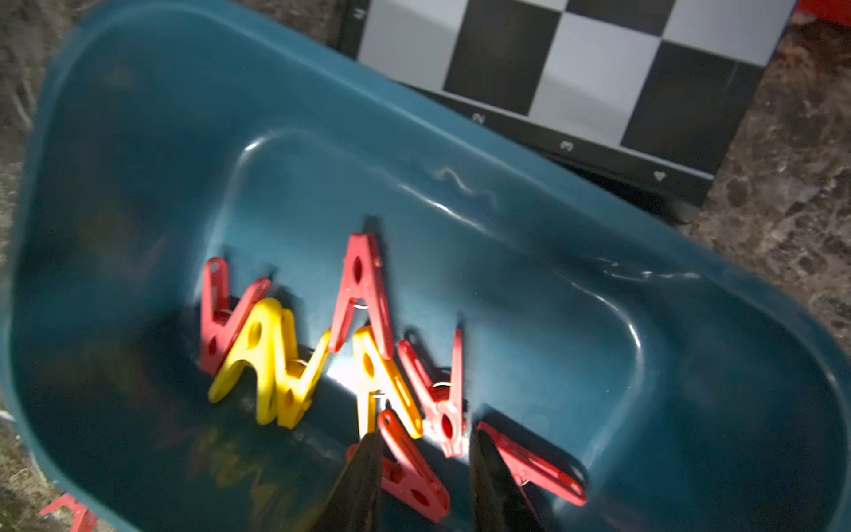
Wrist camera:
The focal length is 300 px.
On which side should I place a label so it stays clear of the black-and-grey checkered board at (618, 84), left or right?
Left
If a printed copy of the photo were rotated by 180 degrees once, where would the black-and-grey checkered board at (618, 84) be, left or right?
Left
